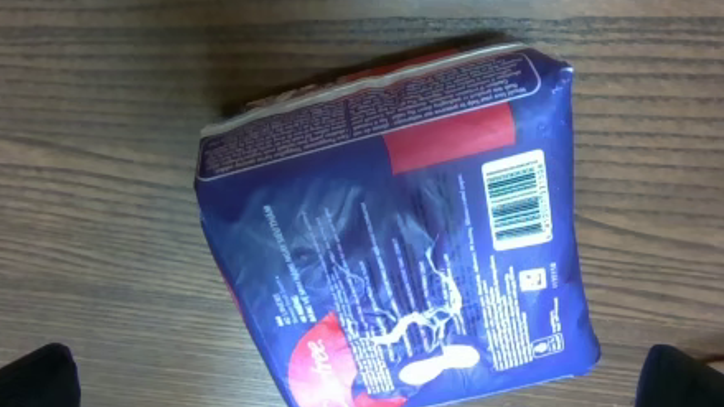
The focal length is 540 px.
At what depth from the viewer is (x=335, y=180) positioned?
6.31 inches

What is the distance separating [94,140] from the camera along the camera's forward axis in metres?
0.212

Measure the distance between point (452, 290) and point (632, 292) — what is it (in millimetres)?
127

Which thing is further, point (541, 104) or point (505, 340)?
point (505, 340)

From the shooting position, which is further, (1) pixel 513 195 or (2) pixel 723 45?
(2) pixel 723 45

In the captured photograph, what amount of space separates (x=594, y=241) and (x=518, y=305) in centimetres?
8.0

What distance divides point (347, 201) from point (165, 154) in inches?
3.73

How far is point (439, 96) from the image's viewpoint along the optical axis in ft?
0.524

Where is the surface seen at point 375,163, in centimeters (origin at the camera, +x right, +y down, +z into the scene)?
(0.4, -1.2, 15.8)

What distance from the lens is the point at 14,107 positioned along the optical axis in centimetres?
20.4

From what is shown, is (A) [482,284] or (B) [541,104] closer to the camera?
(B) [541,104]

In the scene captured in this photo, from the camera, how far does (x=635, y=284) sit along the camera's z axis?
258mm

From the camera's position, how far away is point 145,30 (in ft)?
0.628

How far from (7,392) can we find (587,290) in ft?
0.801

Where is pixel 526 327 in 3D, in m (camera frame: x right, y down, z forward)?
(0.058, 0.044, 0.192)

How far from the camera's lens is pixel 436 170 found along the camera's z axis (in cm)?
15.9

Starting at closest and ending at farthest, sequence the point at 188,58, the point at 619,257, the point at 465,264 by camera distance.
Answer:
the point at 465,264 → the point at 188,58 → the point at 619,257

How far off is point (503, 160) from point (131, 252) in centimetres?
17.1

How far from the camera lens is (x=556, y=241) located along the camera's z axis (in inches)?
6.84

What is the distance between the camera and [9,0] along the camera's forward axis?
0.605ft

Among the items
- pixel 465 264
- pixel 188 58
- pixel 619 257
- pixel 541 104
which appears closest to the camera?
pixel 541 104

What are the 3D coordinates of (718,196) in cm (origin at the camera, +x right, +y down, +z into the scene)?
(15.4, -0.3, 23.5)

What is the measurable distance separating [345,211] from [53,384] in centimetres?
9.6
